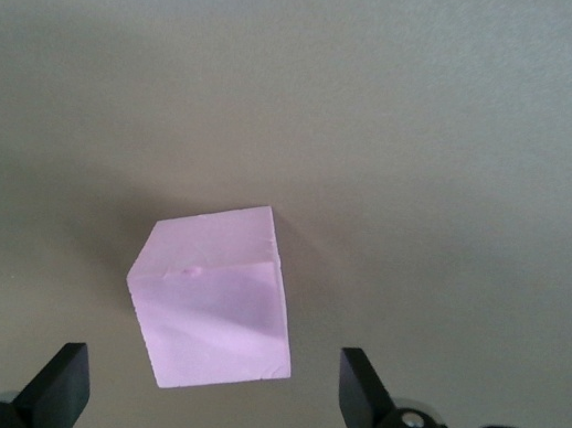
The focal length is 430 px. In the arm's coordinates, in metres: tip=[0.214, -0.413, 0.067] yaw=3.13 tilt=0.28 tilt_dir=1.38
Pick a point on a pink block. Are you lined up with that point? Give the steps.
Pink block: at (211, 296)
Going straight down, the gripper lands at: (218, 343)
Error right in the image ≈ -0.002 m
Error up in the image ≈ 0.024 m
Image right, in the arm's axes = (cos(yaw), sin(yaw)) = (cos(3.13), sin(3.13)) = (-1.000, 0.012)
Image up, in the arm's axes = (-sin(yaw), cos(yaw)) = (-0.012, -1.000)
Move = error right × image right + error up × image up = -0.002 × (-1.000, 0.012) + 0.024 × (-0.012, -1.000) = (0.002, -0.024) m
Goal = tip + move = (0.214, -0.413) + (0.002, -0.024) = (0.216, -0.437) m
Distance to move = √(0.002² + (-0.024)²) = 0.024 m
Lined up (within 0.02 m)? 0.024 ≥ 0.02, so no
